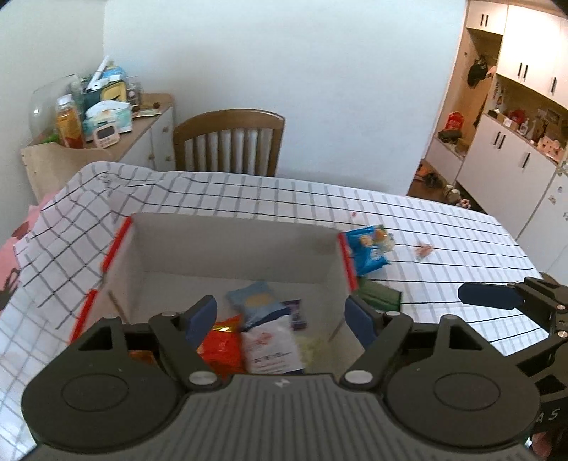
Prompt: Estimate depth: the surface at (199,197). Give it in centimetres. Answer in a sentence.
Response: It's 52.1 cm away.

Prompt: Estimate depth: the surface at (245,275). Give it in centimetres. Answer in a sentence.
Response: It's 37.8 cm away.

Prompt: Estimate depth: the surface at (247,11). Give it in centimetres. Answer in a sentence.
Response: It's 76.0 cm away.

